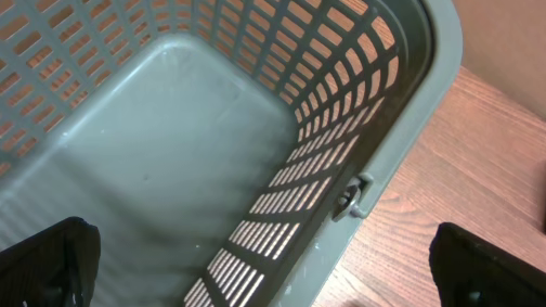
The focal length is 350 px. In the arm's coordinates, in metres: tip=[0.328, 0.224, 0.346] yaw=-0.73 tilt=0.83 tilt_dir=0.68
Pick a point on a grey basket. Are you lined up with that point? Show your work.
Grey basket: at (184, 71)
Going straight down, the gripper lands at: (208, 244)
Error right in the image: about -0.045 m
Error up in the image: about 0.216 m
Image right, in the arm's axes = (cos(yaw), sin(yaw)) = (cos(-0.73), sin(-0.73)) = (0.745, -0.667)
Image up, in the arm's axes = (-sin(yaw), cos(yaw)) = (0.667, 0.745)
Move = error right * image right + error up * image up = -0.045 * (0.745, -0.667) + 0.216 * (0.667, 0.745) = (0.111, 0.191) m
Target = tip + move = (0.328, 0.224) + (0.111, 0.191) = (0.439, 0.415) m
Length of the move = sqrt(0.111^2 + 0.191^2) = 0.221 m
Lined up (within 0.02 m)? 0.221 >= 0.02, so no
